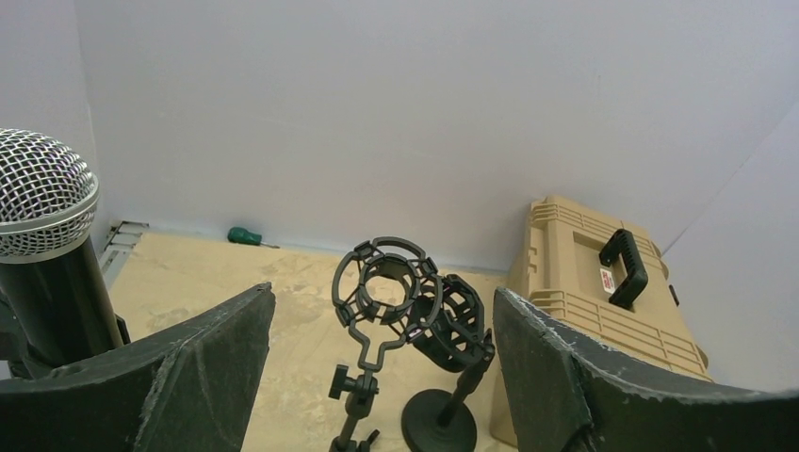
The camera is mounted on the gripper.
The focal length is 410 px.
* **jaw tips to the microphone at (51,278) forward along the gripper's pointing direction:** 19 millimetres
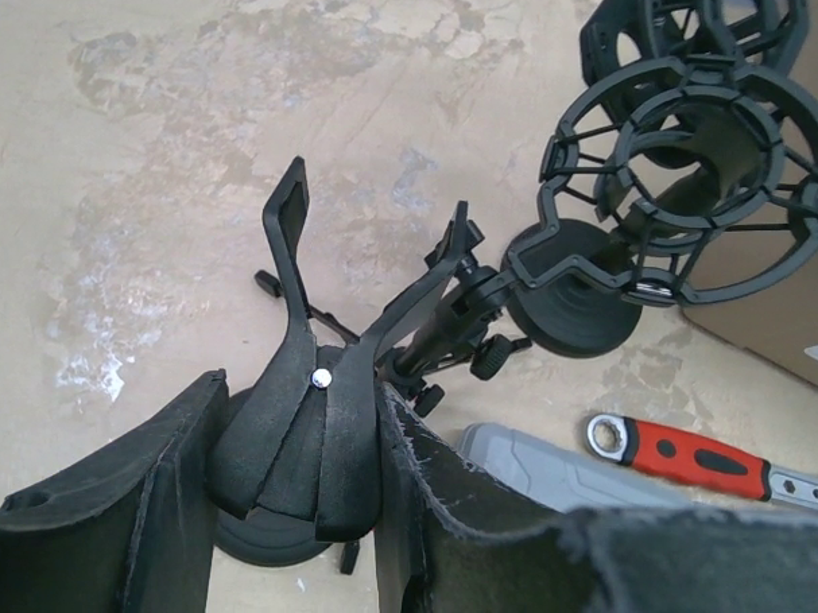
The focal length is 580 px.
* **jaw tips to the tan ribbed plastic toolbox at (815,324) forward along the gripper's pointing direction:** 152 millimetres
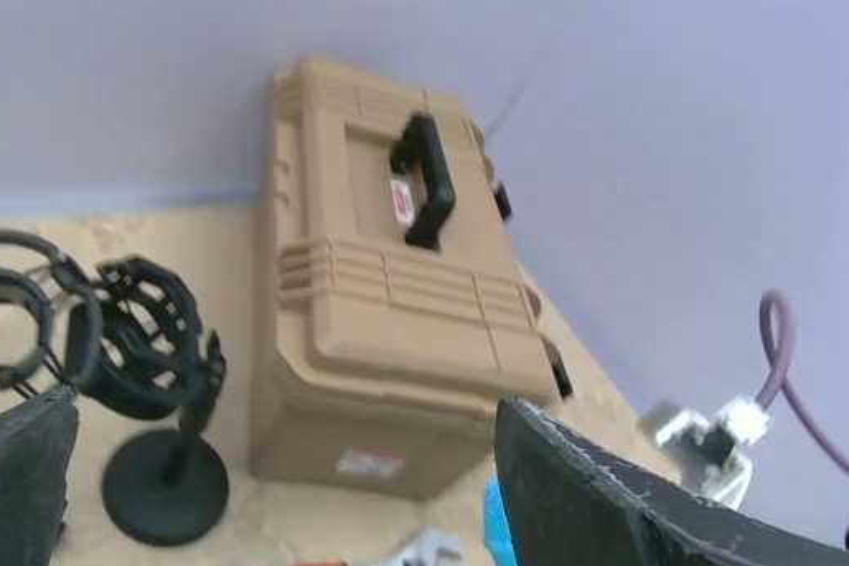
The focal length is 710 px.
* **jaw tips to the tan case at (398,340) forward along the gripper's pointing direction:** 248 millimetres
